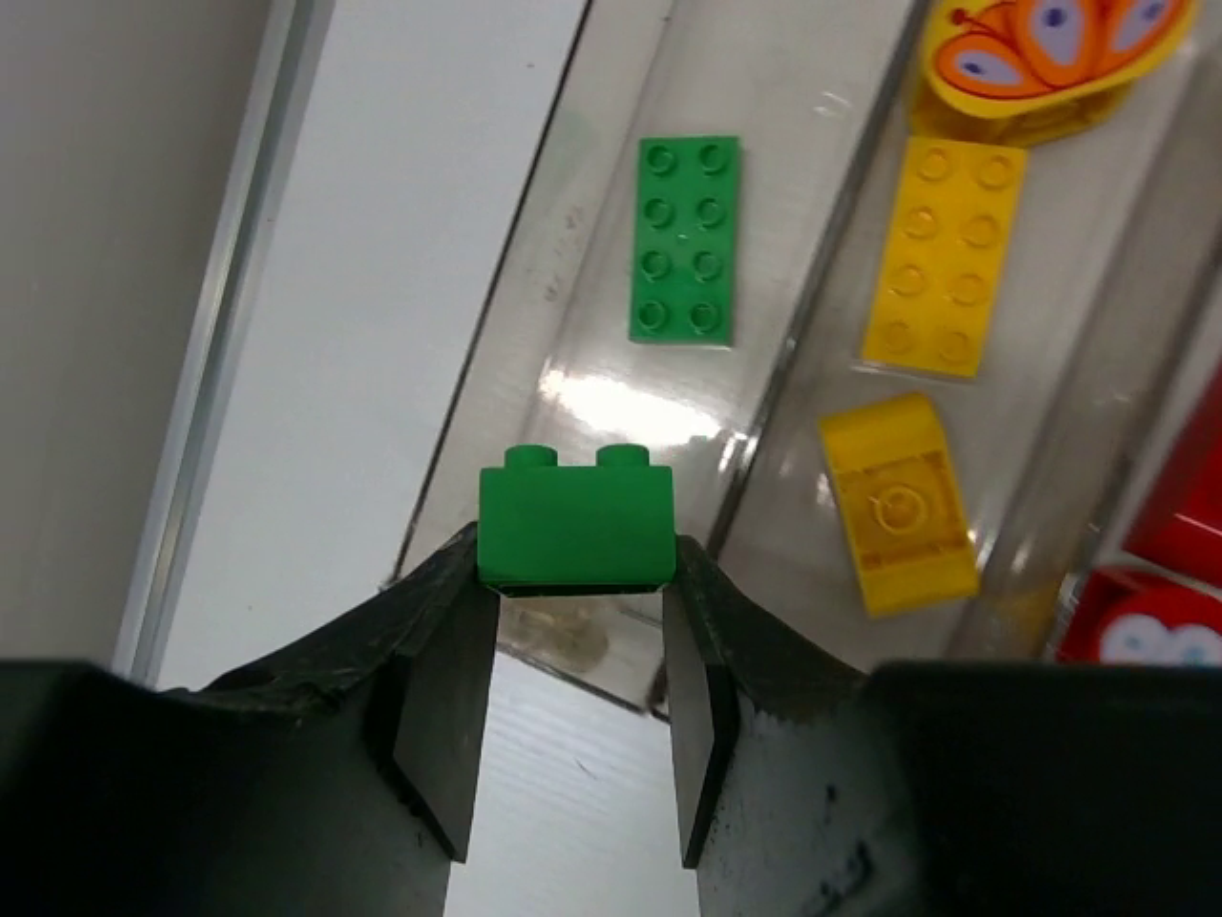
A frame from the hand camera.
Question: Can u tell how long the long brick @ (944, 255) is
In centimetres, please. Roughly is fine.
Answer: Roughly 6 cm.

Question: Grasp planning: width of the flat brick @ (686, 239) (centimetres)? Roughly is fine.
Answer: Roughly 3 cm.

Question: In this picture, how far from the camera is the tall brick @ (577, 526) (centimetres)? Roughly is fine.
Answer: Roughly 12 cm.

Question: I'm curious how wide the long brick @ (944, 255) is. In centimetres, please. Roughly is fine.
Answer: Roughly 3 cm.

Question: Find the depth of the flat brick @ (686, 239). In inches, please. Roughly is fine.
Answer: Roughly 9 in.

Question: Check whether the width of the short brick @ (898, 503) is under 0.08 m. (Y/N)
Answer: Y.

